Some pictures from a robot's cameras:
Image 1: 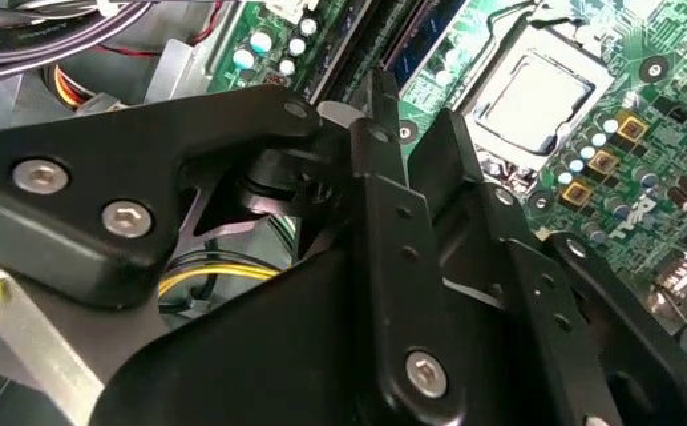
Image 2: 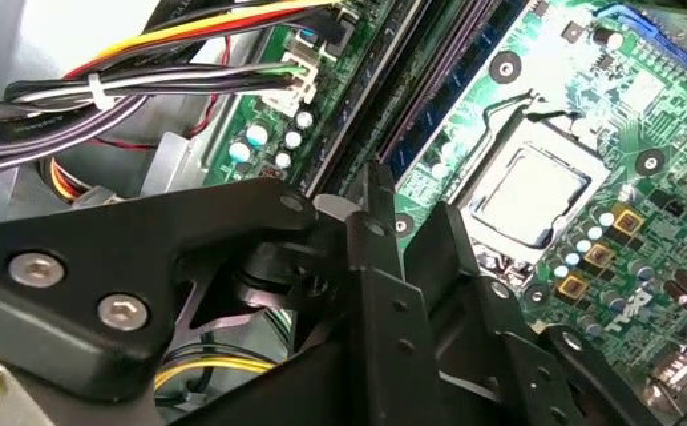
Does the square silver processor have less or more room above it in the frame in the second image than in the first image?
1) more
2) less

1)

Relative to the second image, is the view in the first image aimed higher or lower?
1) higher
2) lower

2)

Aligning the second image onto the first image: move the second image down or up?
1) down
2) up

2)

